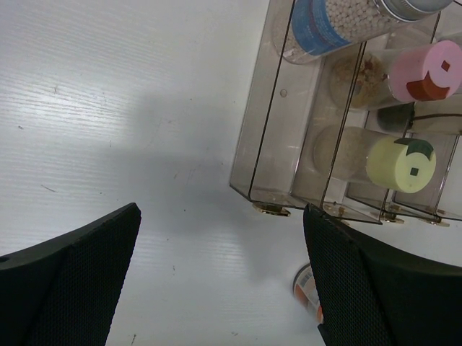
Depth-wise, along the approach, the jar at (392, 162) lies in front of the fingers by 78 millimetres.
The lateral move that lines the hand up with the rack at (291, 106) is 71 millimetres to the right.
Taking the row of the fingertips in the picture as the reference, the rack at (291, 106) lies above it.
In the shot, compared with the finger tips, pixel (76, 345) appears lower.
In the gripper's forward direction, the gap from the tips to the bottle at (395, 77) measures 142 millimetres.
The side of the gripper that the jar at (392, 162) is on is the right.
